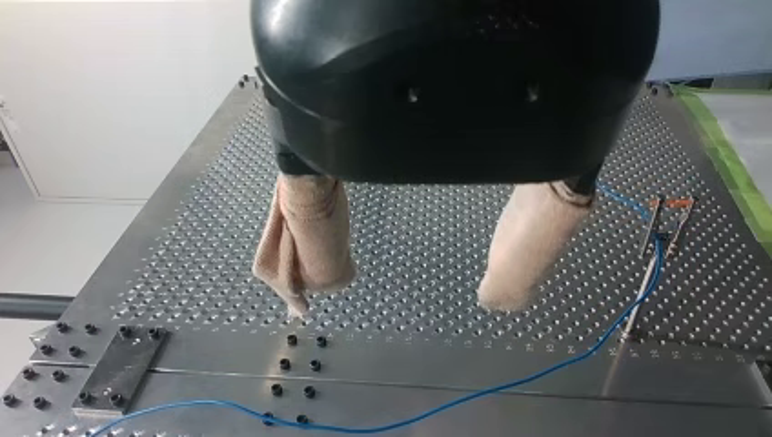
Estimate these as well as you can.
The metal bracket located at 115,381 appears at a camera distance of 519 millimeters.
